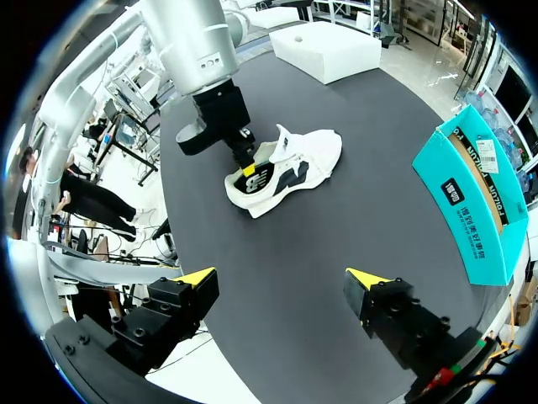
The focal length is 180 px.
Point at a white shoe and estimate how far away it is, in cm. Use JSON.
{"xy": [295, 164], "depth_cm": 34.9}
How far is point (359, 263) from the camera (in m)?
0.339
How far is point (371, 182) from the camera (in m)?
0.378
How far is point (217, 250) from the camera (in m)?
0.417
